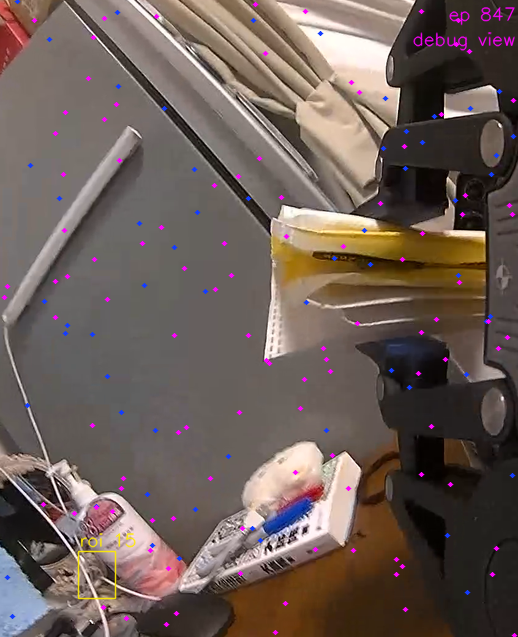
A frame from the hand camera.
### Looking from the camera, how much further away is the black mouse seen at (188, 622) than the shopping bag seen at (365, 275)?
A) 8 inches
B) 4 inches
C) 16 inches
A

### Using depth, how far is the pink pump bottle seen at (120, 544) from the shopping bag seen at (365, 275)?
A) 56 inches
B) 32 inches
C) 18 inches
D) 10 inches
C

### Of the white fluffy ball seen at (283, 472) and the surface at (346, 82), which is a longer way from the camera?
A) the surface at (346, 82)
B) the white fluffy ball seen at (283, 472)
A

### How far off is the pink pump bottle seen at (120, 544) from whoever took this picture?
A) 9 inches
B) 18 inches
B

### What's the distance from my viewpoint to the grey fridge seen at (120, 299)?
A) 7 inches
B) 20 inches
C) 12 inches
B

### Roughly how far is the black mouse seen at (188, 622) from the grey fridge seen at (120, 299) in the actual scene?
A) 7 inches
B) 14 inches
B

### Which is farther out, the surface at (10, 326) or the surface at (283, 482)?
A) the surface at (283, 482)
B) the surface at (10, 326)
B

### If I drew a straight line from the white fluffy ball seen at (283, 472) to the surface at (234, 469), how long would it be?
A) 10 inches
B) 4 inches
B

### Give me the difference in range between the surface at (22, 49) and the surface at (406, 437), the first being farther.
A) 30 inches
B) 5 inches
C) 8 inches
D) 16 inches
D

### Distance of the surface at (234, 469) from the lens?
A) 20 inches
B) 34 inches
A

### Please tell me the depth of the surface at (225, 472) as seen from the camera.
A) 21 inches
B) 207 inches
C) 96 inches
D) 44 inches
A

